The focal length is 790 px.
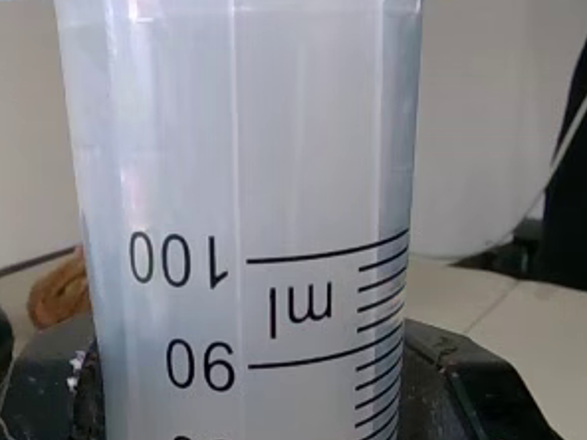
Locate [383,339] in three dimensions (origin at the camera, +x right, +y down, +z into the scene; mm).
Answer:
(9, 12, 80)

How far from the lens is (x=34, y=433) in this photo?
6.6 centimetres

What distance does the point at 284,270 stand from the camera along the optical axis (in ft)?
0.233

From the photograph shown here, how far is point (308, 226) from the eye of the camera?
71 mm

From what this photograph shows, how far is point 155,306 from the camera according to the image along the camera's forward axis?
0.236 feet

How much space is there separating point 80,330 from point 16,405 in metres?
0.016

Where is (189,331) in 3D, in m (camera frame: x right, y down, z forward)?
(-0.010, 0.010, 0.071)

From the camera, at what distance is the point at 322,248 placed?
0.072 m

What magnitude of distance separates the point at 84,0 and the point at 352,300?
1.45 inches

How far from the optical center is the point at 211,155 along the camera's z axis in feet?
0.225

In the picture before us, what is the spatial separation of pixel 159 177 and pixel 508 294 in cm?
70.0

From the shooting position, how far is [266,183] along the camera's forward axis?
0.069 meters

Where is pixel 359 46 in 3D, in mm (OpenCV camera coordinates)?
(5, -15, 72)

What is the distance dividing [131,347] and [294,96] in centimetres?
2.8

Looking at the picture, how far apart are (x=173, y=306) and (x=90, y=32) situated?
0.026m

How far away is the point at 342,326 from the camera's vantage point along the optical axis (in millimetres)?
75

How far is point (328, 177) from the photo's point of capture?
0.072 meters
